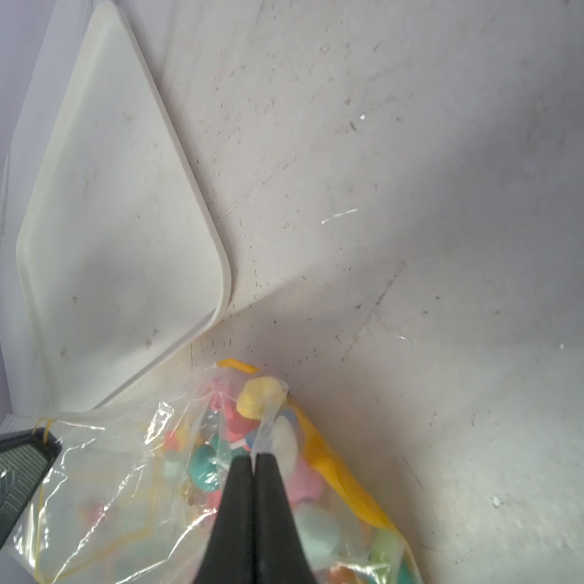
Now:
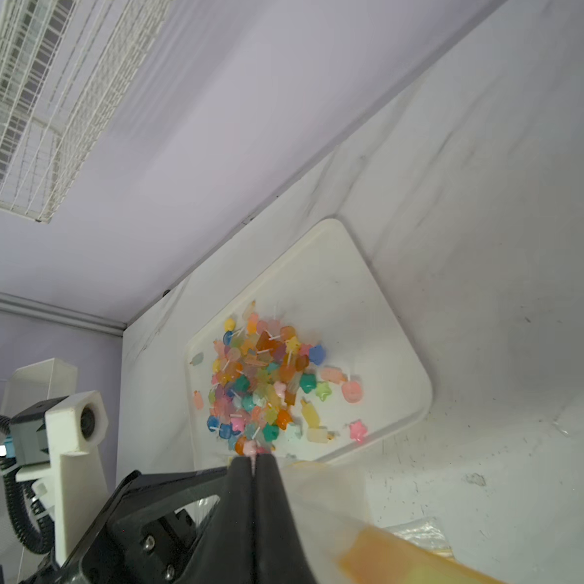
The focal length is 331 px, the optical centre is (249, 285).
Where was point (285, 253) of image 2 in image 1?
[70, 84]
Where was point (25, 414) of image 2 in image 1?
moved
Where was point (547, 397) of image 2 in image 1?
[369, 267]
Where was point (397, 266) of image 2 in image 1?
[189, 68]
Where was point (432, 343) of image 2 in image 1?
[233, 197]
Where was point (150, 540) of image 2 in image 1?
moved
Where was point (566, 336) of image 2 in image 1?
[405, 147]
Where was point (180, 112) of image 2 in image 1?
out of view
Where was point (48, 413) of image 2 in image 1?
moved
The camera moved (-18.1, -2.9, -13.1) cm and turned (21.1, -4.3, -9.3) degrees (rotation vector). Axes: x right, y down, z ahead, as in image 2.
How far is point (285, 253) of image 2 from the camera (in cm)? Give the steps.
Same point in image 1: (70, 84)
Lens distortion: small, but non-square pixels can throw off triangulation
Depth by eye ≈ 50.9 cm
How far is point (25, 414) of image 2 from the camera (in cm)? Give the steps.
Same point in image 1: it moved, so can't triangulate
Depth by eye ≈ 21.1 cm
